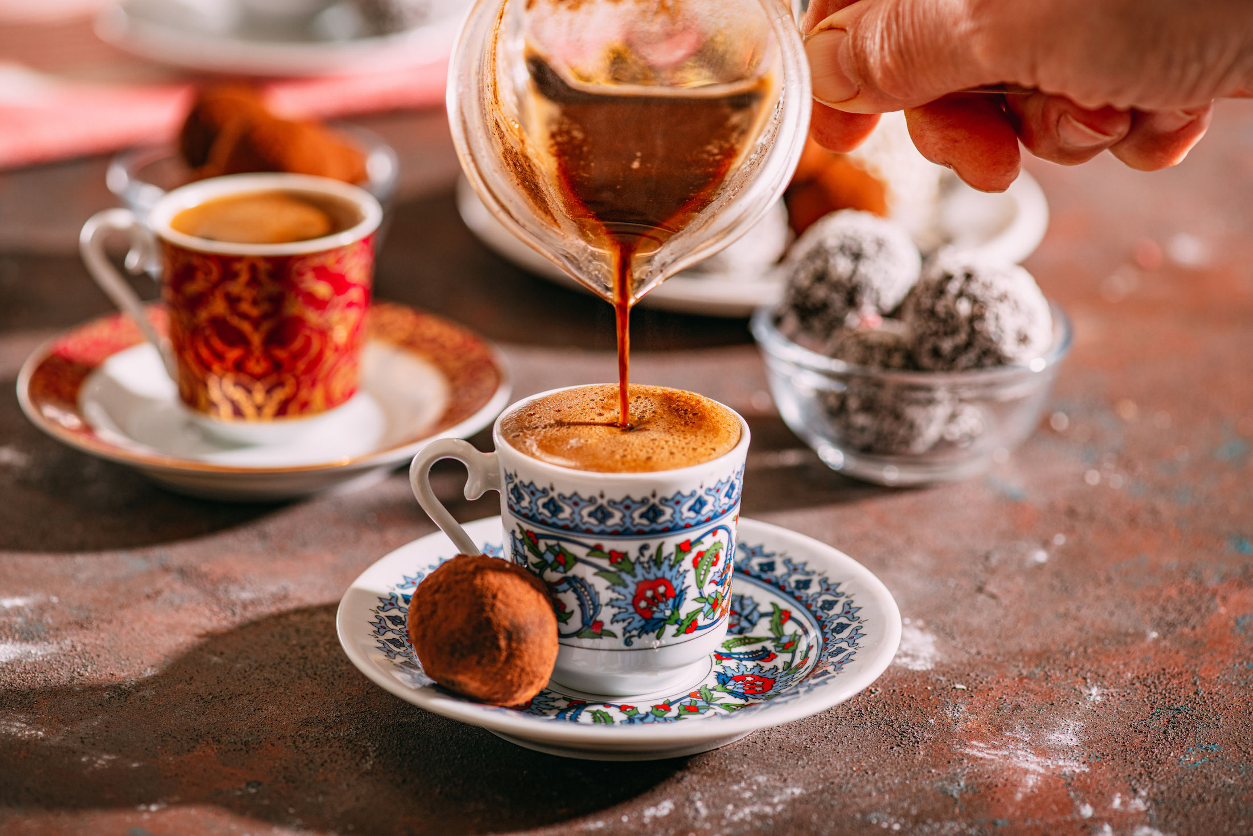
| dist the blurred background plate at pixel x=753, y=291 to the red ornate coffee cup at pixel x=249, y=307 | 15.7 cm |
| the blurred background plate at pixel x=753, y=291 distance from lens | 55.3 cm |
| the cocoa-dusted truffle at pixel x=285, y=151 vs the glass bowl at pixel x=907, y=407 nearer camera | The glass bowl |
